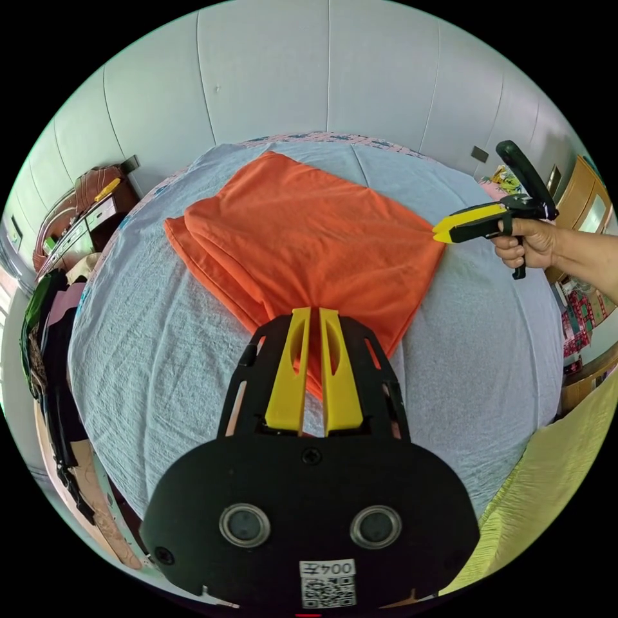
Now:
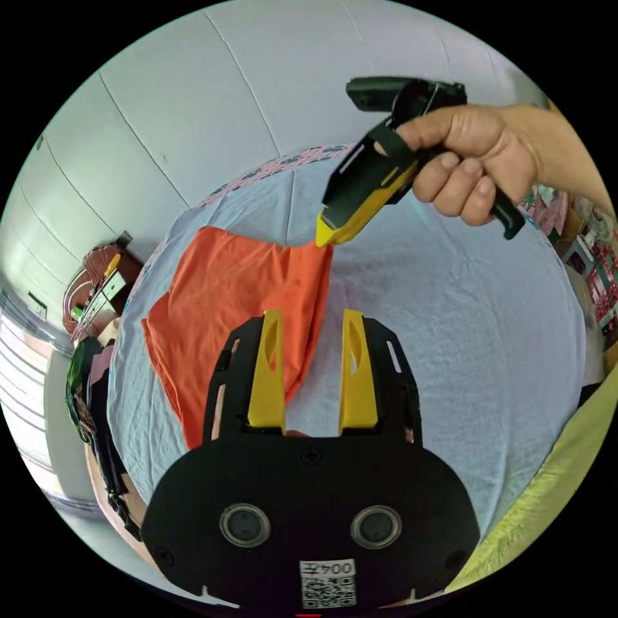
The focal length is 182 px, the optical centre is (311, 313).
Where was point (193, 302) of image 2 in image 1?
[268, 206]
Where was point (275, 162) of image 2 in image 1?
[324, 134]
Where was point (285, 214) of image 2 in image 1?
[360, 172]
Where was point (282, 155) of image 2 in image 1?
[329, 131]
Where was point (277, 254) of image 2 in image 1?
[377, 195]
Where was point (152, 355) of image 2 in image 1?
[188, 252]
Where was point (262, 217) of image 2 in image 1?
[335, 168]
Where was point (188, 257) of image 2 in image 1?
[252, 170]
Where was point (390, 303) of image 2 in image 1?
[464, 257]
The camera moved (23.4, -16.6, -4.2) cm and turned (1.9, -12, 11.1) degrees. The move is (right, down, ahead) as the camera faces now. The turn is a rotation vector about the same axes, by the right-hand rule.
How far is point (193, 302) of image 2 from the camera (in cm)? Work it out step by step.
In image 1: (268, 206)
Lens distortion: too large to triangulate
Depth by eye ≈ 39.4 cm
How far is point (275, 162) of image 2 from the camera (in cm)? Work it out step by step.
In image 1: (324, 134)
Lens distortion: too large to triangulate
Depth by eye ≈ 81.7 cm
